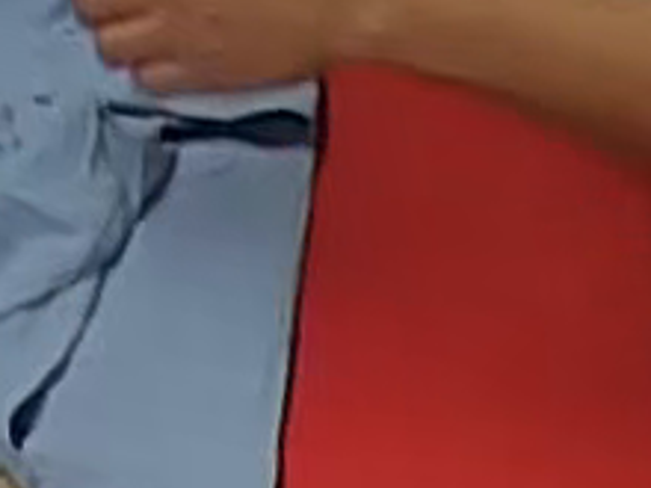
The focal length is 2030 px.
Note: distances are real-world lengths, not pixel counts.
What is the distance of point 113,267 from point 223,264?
0.047 metres

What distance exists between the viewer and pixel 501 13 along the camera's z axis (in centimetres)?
74.9

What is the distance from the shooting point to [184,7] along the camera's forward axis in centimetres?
78.6

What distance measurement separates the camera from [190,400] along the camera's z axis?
78.1cm

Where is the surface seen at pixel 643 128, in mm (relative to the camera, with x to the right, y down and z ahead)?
(117, -42, 750)

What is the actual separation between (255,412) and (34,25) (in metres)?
0.279

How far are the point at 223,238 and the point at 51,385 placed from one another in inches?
4.94

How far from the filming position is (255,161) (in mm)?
909

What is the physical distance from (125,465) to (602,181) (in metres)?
0.240

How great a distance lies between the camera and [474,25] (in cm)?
75.0

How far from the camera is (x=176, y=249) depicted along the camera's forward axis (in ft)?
2.808

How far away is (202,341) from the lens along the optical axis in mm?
807

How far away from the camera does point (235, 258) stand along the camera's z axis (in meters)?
0.857

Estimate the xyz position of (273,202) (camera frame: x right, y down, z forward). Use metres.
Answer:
(-0.023, -0.018, 0.891)

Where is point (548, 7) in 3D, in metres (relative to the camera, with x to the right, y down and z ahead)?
(0.082, -0.087, 0.751)

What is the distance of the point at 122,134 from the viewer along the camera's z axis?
0.884 m
